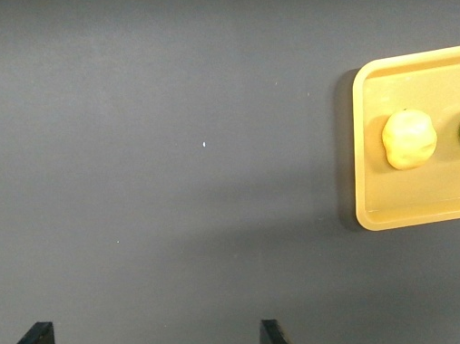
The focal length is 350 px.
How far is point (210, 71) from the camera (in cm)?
53.1
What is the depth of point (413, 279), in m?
0.62
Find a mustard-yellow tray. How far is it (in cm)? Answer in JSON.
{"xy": [426, 81], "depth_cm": 53.2}
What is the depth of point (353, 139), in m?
0.56
